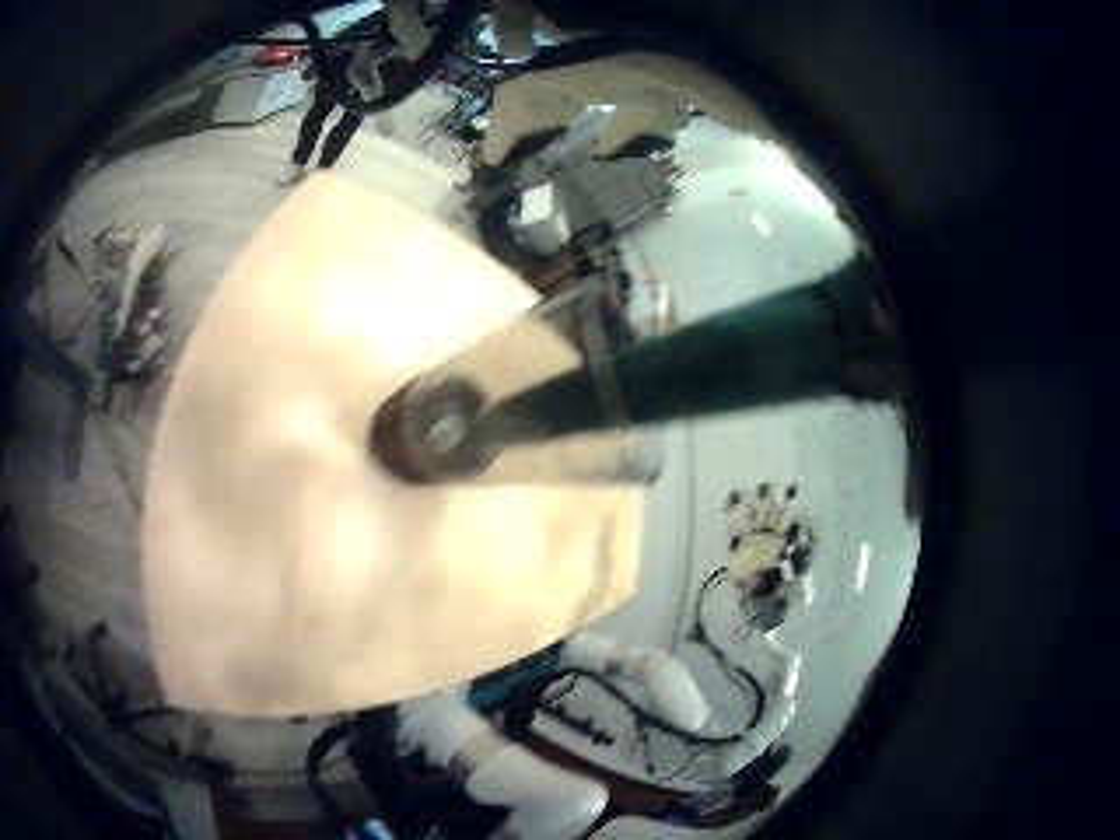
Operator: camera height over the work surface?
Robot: 283 millimetres
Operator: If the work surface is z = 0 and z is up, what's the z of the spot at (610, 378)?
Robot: 250 millimetres
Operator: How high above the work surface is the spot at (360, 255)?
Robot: 0 millimetres
